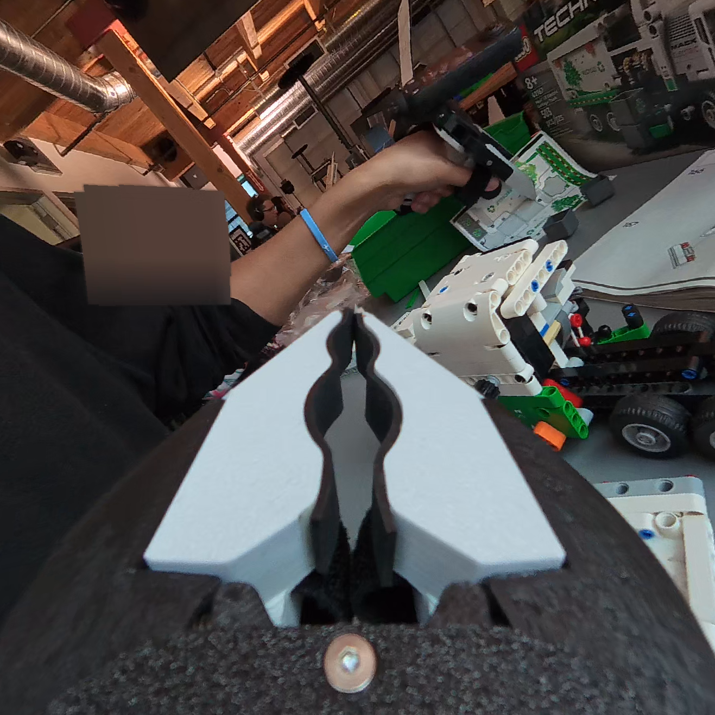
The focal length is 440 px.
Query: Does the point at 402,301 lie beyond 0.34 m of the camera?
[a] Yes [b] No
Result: a
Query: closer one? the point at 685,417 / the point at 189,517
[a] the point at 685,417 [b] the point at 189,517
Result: b
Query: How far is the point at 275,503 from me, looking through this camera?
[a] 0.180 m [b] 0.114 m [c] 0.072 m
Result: c
